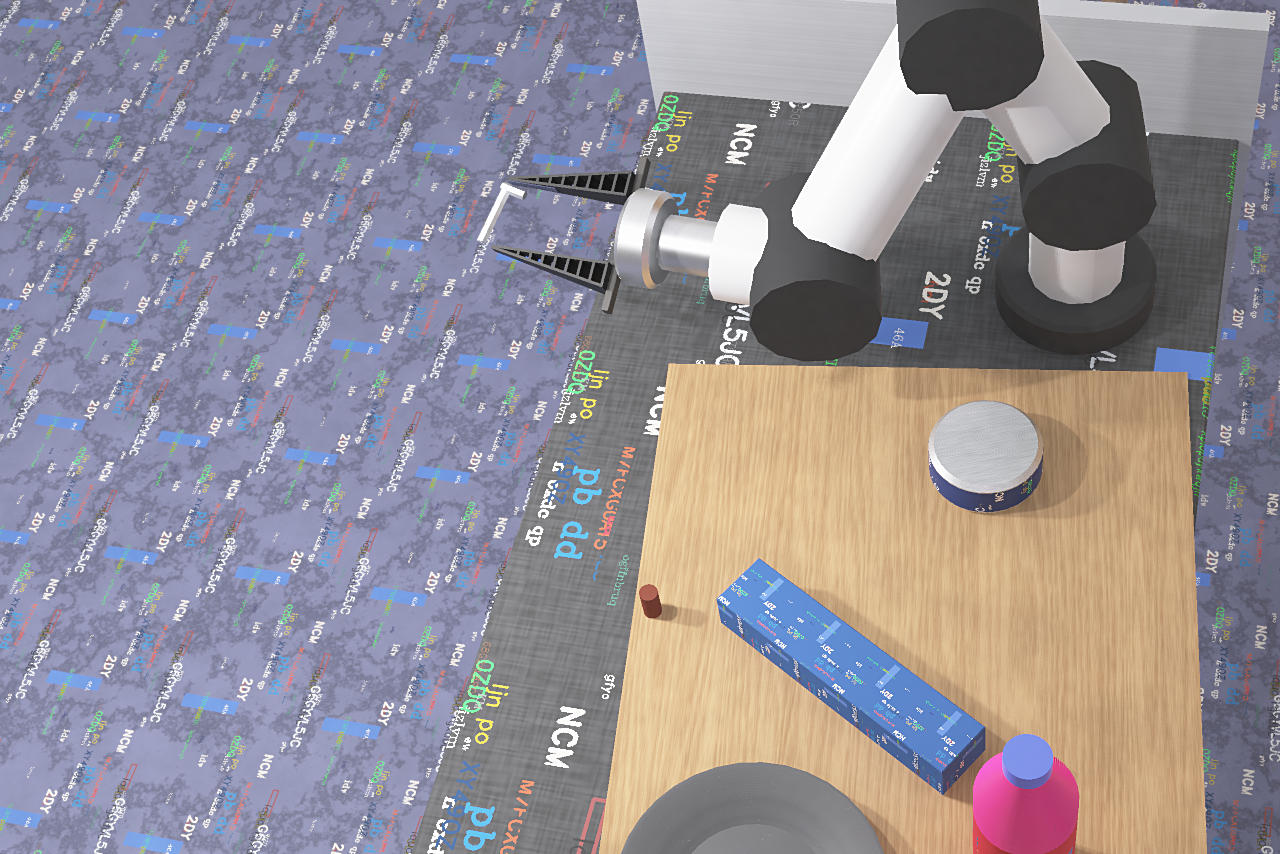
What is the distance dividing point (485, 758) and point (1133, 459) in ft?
1.75

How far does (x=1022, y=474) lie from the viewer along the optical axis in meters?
1.49

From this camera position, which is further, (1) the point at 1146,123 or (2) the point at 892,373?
(1) the point at 1146,123

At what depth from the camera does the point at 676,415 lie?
1.61 meters

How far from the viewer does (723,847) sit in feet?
4.54

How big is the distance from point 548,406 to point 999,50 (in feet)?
3.74

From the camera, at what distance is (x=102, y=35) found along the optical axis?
2.91 metres

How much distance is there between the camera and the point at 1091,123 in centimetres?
143.9

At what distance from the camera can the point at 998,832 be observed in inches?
48.73

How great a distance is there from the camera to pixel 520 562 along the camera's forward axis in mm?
1551

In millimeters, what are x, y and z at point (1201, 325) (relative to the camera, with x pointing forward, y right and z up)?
(1596, 443, 80)

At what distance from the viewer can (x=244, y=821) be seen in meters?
2.14

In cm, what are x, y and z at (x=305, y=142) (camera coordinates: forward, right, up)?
(272.4, -45.0, 38.3)

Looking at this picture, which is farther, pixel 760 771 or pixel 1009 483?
pixel 1009 483

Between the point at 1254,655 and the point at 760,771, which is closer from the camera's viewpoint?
the point at 760,771

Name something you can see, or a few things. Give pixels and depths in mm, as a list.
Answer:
- hex key [498, 206]: 1572 mm
- can [985, 456]: 1506 mm

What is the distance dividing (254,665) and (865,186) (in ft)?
3.63

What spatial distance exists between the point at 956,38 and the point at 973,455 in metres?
0.33
